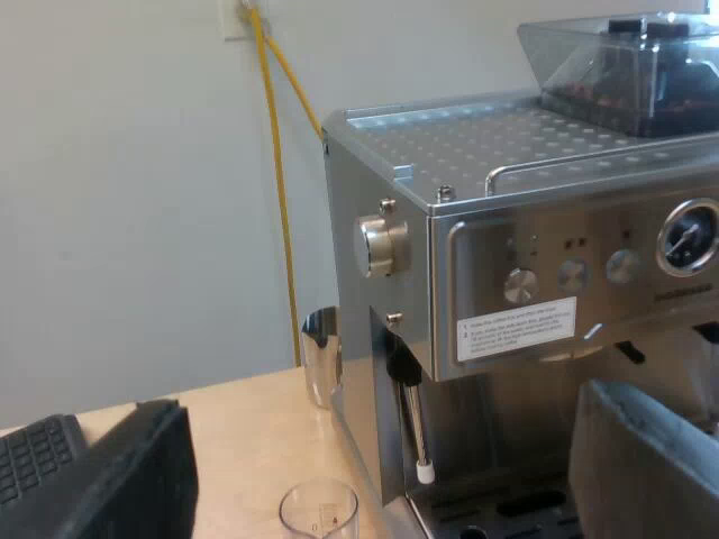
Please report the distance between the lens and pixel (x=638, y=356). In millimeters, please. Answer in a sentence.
Pixel (x=638, y=356) sits 460 mm from the camera.
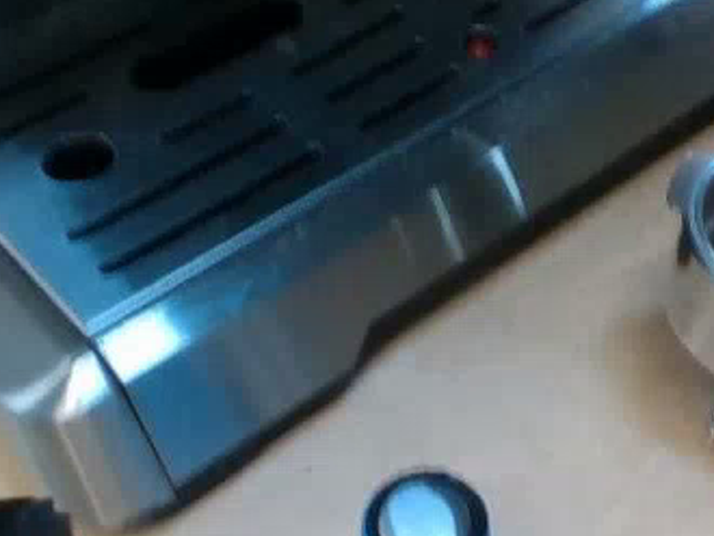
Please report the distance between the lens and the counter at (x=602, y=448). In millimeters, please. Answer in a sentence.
The counter at (x=602, y=448) sits 342 mm from the camera.
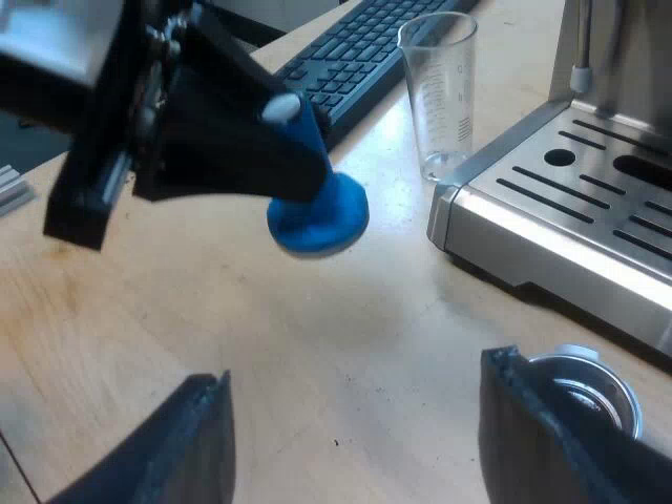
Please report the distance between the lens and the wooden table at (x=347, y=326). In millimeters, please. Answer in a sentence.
The wooden table at (x=347, y=326) sits 410 mm from the camera.
